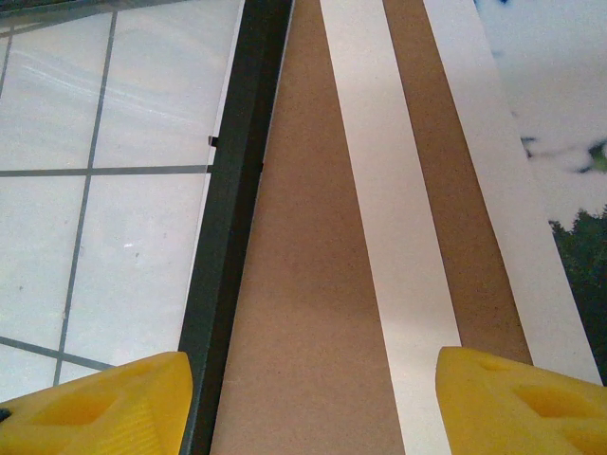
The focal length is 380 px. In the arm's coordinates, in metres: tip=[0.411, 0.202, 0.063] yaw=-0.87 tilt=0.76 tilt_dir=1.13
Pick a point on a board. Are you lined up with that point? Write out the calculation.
Board: at (303, 237)
Where the gripper would land if it went straight down: (359, 350)
Gap right in the picture ~ -0.021 m
Gap up in the picture ~ 0.044 m
Picture right, in the arm's axes = (cos(yaw), sin(yaw)) = (cos(-0.87), sin(-0.87)) = (0.645, -0.764)
Picture up, in the arm's axes = (-sin(yaw), cos(yaw)) = (0.764, 0.645)
Move = gap right * picture right + gap up * picture up = -0.021 * (0.645, -0.764) + 0.044 * (0.764, 0.645) = (0.020, 0.044) m
Goal = tip + move = (0.411, 0.202) + (0.020, 0.044) = (0.431, 0.246) m
Length of the move = sqrt(0.020**2 + 0.044**2) = 0.048 m
Lined up (within 0.02 m)? 0.048 >= 0.02, so no
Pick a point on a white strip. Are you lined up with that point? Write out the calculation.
White strip: at (389, 209)
Where the gripper would land if it went straight down: (359, 350)
Gap right in the picture ~ 0.014 m
Gap up in the picture ~ 0.051 m
Picture right, in the arm's axes = (cos(yaw), sin(yaw)) = (cos(-0.87), sin(-0.87)) = (0.645, -0.764)
Picture up, in the arm's axes = (-sin(yaw), cos(yaw)) = (0.764, 0.645)
Move = gap right * picture right + gap up * picture up = 0.014 * (0.645, -0.764) + 0.051 * (0.764, 0.645) = (0.048, 0.022) m
Goal = tip + move = (0.411, 0.202) + (0.048, 0.022) = (0.459, 0.224) m
Length of the move = sqrt(0.048**2 + 0.022**2) = 0.053 m
Lined up (within 0.02 m)? 0.053 >= 0.02, so no
